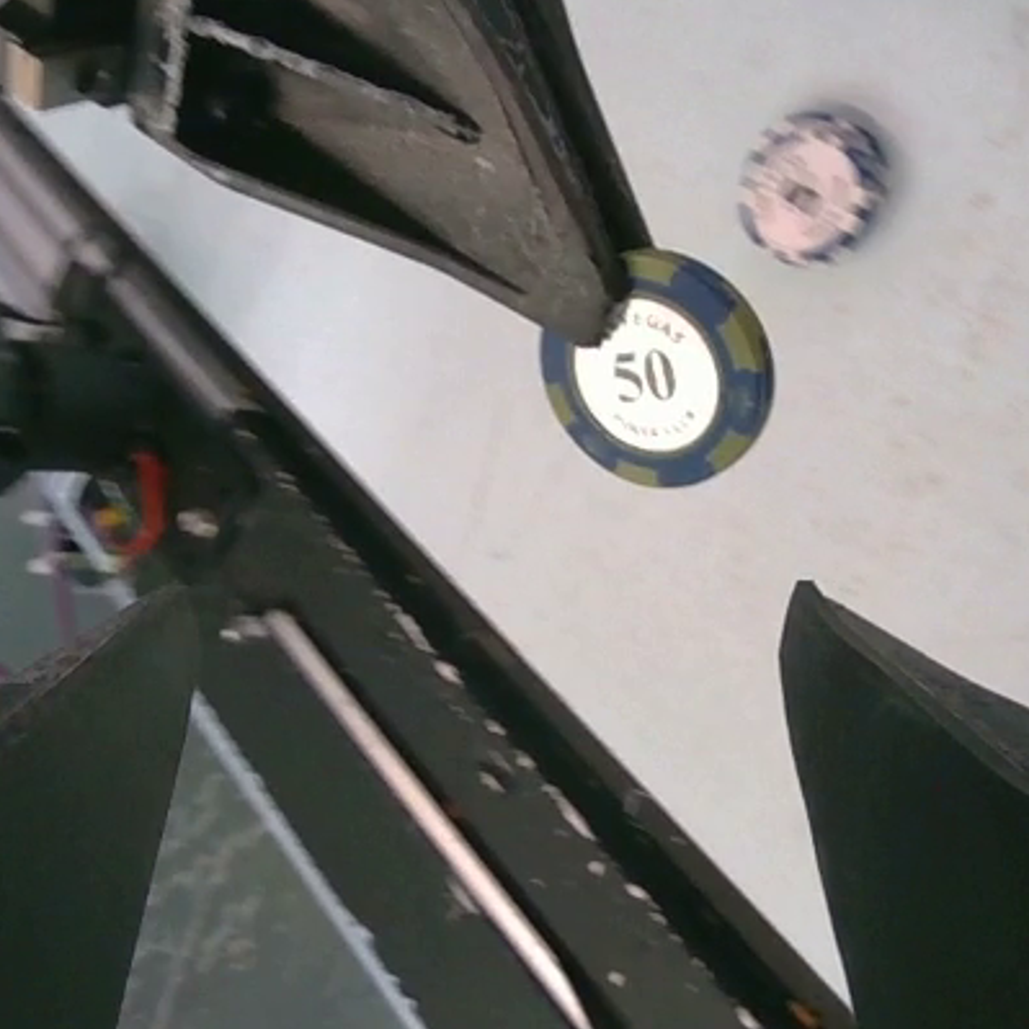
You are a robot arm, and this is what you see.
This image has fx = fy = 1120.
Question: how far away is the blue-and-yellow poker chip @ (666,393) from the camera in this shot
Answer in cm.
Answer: 17.2 cm or so.

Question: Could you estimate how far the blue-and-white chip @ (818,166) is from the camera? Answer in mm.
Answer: It's roughly 340 mm from the lens.

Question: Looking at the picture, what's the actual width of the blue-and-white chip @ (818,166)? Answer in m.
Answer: I'd put it at 0.044 m.

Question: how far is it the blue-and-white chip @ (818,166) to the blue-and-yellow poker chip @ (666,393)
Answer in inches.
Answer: Just about 7.9 in.

